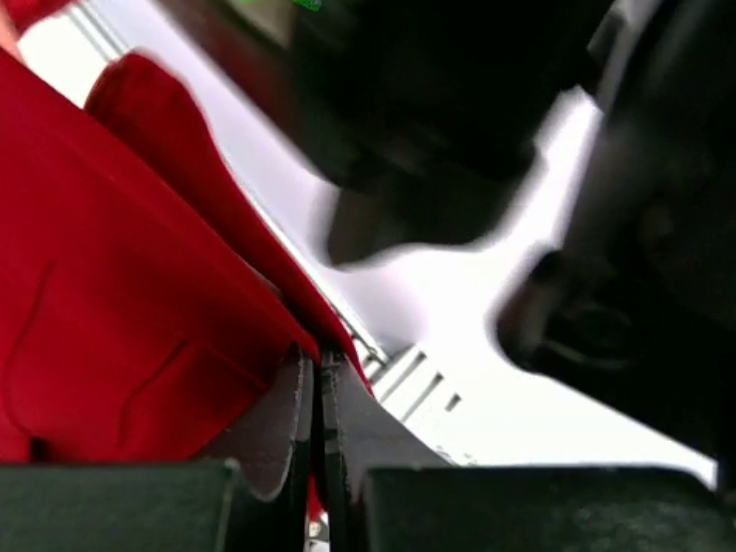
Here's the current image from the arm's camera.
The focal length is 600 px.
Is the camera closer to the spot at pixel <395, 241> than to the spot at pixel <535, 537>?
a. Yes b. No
b.
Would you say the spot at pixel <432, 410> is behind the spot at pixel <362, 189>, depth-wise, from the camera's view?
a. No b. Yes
b.
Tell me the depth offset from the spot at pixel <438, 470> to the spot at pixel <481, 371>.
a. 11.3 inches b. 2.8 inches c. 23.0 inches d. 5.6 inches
c.
